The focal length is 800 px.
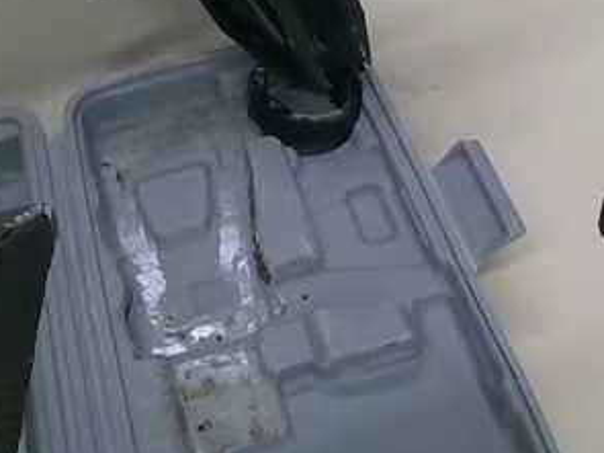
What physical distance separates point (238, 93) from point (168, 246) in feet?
0.251

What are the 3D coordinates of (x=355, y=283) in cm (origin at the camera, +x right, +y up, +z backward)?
(1.9, -2.1, -30.5)

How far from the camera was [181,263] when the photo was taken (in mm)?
310

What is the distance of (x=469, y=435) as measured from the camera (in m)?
0.278

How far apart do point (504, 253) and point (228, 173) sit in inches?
4.50

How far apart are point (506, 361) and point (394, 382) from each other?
39 mm

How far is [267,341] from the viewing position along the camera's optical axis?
29.6cm

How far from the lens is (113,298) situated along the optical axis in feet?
0.992

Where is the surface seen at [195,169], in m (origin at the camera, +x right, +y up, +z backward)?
(-0.044, 0.024, -0.329)

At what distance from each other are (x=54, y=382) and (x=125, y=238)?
0.202 feet

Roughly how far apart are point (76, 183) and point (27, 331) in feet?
0.789

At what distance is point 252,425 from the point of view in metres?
0.282

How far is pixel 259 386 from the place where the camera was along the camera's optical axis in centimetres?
28.8

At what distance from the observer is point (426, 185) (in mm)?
321

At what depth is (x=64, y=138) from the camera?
334 millimetres

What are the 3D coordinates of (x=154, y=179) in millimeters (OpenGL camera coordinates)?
(-60, 20, -327)

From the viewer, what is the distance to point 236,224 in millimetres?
318

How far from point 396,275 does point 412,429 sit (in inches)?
2.19
